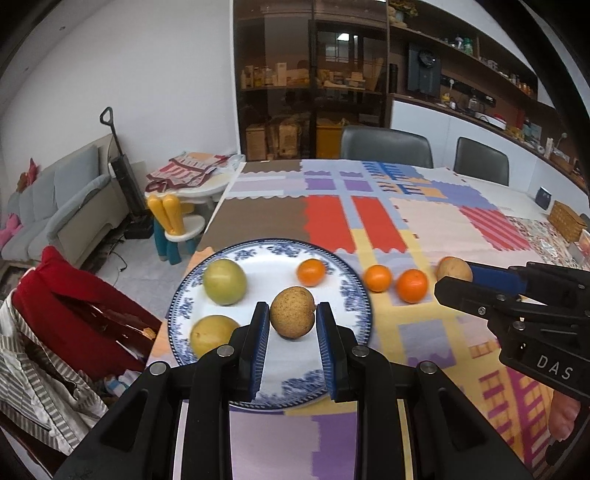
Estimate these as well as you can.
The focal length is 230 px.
**What's the grasp width for the small orange? Use cm.**
3.4

**How distant is the speckled brown fruit @ column 292, row 311 from the small orange @ column 311, row 272? Use cm.**
13.9

**need distance the blue-rimmed plate @ column 354, row 292 to the green fruit @ column 224, row 281
Use cm.**
13.9

**How far into the scene is the yellow fruit @ column 212, row 334, counting from the camera? Use cm.**
16.3

